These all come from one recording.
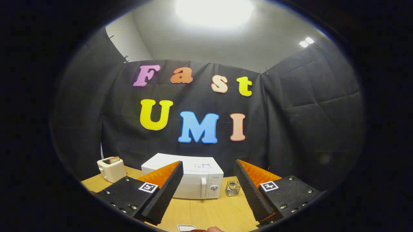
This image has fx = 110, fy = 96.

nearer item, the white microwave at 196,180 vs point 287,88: The white microwave at 196,180.
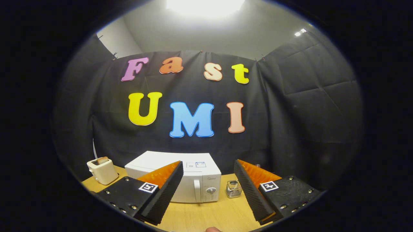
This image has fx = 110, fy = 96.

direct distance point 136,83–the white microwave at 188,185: 96.8 centimeters.
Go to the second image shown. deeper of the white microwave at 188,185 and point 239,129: Point 239,129.
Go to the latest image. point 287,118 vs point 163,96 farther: Point 163,96.
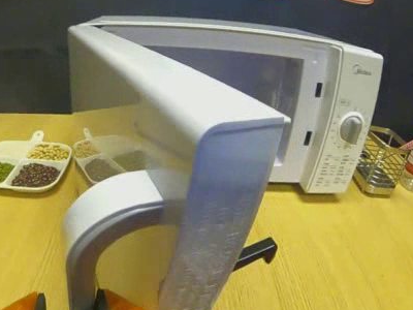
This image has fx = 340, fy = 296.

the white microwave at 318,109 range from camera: 45.1 centimeters.
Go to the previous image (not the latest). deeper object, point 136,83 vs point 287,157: Point 136,83.
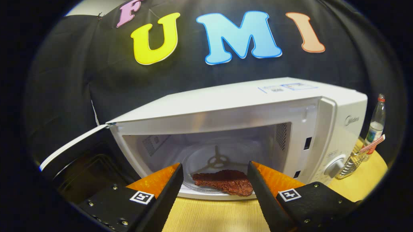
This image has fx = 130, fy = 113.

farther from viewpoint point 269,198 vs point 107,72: Point 107,72.
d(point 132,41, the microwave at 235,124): 78.1 centimeters.
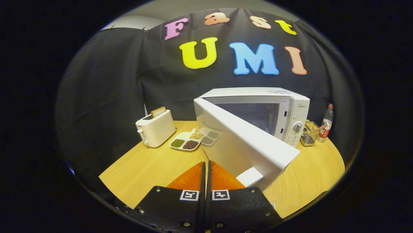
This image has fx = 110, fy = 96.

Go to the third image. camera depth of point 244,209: 11.4 centimeters.
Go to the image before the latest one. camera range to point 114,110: 64.6 centimeters.
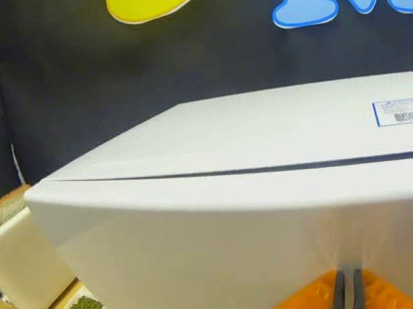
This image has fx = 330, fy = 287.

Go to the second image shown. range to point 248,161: 81.5 centimeters.
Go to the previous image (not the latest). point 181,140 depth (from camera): 52.5 centimeters.
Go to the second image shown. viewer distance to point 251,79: 95.8 centimeters.
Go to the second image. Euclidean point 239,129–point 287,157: 48.3 centimeters.
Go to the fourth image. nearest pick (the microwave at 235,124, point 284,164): The microwave at 235,124.
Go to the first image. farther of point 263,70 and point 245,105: Point 263,70.
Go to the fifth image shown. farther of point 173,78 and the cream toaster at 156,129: Point 173,78.
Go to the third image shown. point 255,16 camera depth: 79.2 centimeters.
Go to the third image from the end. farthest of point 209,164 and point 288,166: Point 209,164.
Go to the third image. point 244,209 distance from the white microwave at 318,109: 37.9 centimeters.
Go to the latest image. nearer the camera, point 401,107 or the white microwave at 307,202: The white microwave at 307,202.
